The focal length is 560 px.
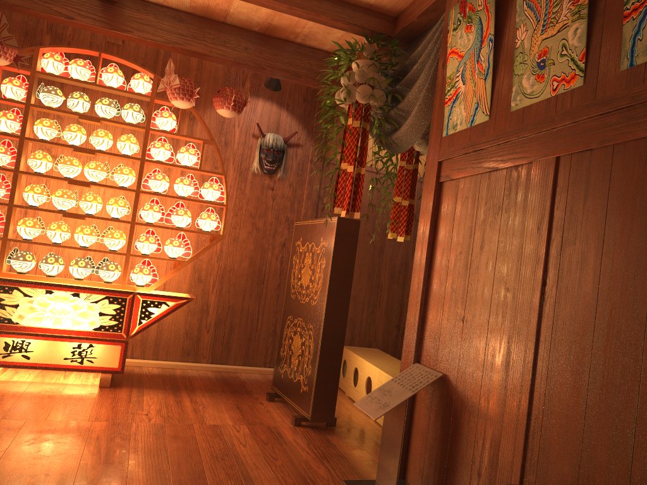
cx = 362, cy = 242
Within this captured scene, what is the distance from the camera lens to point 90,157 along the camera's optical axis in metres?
4.30

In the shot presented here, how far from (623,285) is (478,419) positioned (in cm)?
82

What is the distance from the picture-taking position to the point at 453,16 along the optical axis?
102 inches

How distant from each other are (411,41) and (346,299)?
64.7 inches

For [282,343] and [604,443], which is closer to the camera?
[604,443]

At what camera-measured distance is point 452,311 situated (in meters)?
2.38

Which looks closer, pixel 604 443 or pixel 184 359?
pixel 604 443

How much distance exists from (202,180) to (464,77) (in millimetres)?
2771

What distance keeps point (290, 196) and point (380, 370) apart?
1.89 m

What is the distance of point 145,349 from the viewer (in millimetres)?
4430

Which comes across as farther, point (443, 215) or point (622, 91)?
point (443, 215)

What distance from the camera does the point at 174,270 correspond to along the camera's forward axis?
3920 mm

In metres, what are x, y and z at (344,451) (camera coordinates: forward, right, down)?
(2.92, -0.10, 1.10)

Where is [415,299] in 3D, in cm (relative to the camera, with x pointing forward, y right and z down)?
(265, 25, 27)

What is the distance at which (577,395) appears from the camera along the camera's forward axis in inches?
65.0

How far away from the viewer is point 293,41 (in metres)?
4.03

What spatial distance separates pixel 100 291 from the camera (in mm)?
3635

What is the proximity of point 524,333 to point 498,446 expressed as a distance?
0.42 metres

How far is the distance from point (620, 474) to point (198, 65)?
4.25 meters

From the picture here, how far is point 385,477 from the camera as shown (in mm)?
2391

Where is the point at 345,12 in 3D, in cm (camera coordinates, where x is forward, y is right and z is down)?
(333, -10, -137)

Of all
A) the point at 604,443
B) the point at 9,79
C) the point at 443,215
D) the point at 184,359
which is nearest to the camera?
the point at 604,443

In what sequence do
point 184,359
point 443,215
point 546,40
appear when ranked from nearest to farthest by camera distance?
point 546,40 < point 443,215 < point 184,359
